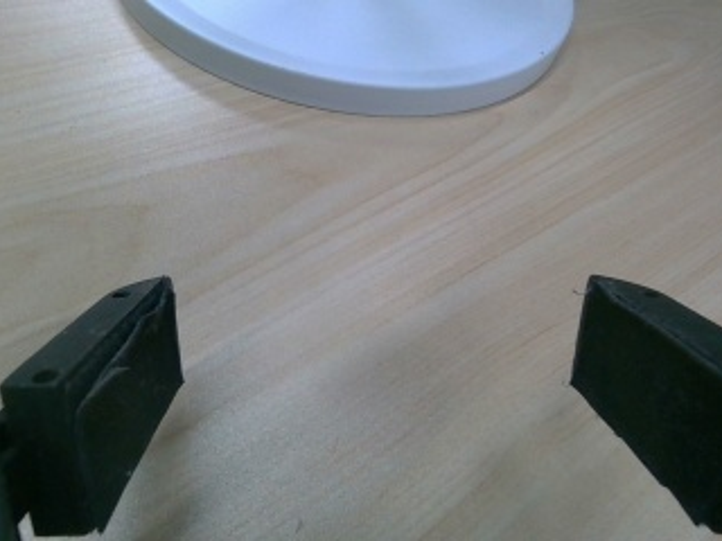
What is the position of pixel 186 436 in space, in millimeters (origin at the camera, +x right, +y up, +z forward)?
(-39, -37, 105)

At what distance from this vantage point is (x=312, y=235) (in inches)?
5.57

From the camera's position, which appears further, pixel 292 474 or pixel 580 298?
pixel 580 298

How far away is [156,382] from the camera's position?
8.3 cm

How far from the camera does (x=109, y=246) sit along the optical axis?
4.96 inches

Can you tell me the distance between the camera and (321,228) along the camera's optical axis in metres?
0.143

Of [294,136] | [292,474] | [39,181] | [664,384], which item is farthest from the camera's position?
[294,136]

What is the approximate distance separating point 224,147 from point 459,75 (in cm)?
9.0

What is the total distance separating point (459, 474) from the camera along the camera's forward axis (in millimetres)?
113

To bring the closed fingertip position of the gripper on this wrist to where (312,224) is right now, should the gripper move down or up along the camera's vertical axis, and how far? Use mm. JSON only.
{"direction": "up", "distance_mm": 20}

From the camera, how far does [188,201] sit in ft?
0.456

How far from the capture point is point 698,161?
198mm

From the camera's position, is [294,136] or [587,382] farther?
[294,136]

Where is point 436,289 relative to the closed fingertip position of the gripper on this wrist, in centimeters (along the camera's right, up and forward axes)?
(1.8, 0.1, 2.7)

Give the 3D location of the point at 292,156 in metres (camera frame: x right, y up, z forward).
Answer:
(-0.022, 0.037, 0.157)

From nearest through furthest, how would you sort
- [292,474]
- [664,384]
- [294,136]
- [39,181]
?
[664,384] → [292,474] → [39,181] → [294,136]

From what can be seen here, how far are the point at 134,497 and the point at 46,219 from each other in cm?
7.8

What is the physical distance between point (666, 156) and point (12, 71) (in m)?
0.238

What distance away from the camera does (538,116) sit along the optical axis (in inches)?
7.65

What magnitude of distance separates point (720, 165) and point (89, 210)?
0.227 m

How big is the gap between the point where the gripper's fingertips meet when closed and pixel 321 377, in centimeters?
2.4

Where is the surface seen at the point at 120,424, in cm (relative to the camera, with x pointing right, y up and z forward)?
(-3.6, -2.3, 7.1)

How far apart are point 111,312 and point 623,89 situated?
224 millimetres

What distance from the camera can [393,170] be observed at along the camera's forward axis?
0.163 m

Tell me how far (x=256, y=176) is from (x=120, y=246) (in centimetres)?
4.5

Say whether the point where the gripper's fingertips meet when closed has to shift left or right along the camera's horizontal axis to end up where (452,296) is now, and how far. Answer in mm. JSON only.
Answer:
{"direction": "right", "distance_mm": 23}
